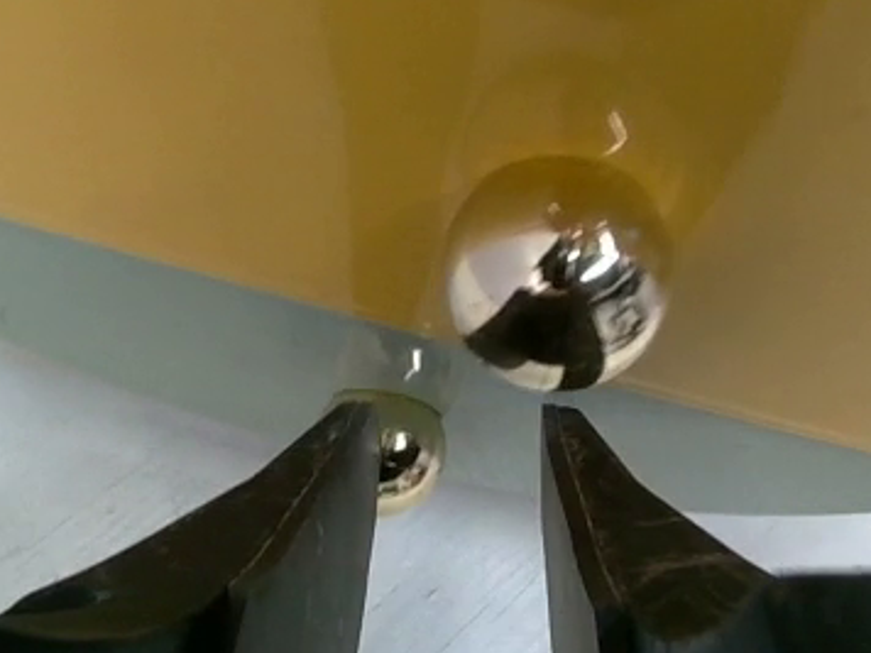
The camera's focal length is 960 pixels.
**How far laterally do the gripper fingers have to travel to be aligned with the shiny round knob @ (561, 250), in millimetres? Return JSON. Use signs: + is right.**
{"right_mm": 12}

